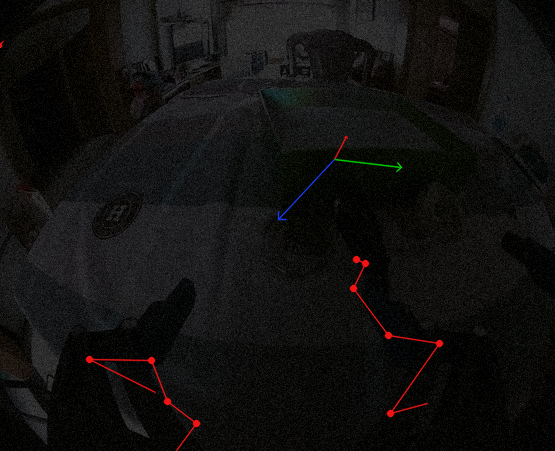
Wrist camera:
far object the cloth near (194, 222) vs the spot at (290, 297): The cloth near (194, 222).
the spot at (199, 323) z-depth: 0.14 m.
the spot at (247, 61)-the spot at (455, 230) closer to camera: The spot at (455, 230).
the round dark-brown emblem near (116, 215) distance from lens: 0.21 m.
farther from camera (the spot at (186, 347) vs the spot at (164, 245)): The spot at (164, 245).
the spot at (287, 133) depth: 0.30 m.
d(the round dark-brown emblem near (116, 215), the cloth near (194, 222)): 0.12 m.
